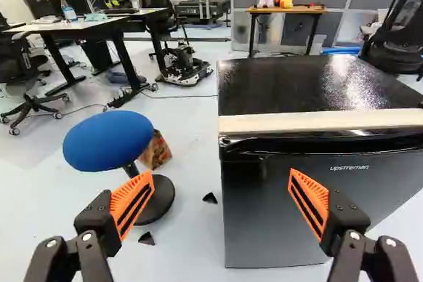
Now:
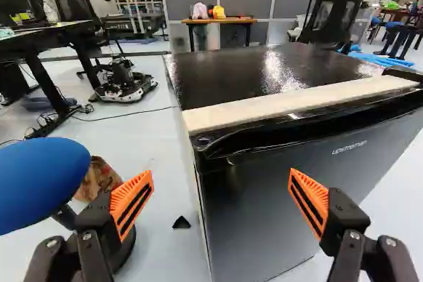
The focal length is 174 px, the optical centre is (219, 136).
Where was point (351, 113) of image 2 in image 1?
[354, 140]
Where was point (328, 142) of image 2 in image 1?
[331, 159]
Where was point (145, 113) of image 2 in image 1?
[197, 98]
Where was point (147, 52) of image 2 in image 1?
[209, 38]
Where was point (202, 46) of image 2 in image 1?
[263, 35]
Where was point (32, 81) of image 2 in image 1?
[115, 58]
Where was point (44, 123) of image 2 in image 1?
[121, 95]
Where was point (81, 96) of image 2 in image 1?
[150, 75]
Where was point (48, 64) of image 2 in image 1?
[129, 43]
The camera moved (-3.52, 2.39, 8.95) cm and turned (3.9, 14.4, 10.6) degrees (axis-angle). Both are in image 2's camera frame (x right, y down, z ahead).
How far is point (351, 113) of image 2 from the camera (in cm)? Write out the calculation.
In image 1: (354, 140)
Lens distortion: small
Without the rotation = (354, 140) rotated by (-3.9, -14.4, -10.6) degrees = (294, 133)
Shift in x = 294 - 351 = -57 px
Pixels from centre = 294 - 219 = 75 px
Depth = (focal length * move right - pixels from centre * move ahead) / shift = (174 * (-3.52) - 75 * 8.95) / (-57) = (-612.48 - 671.25) / (-57) = -1283.73 / (-57) = 22.5 cm
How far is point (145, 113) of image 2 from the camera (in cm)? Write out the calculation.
In image 1: (197, 98)
Lens distortion: small
Without the rotation = (197, 98) rotated by (-3.9, -14.4, -10.6) degrees = (145, 117)
Shift in y = 117 - 113 = 4 px, too small to triangulate
Depth by eye ≈ 173.2 cm
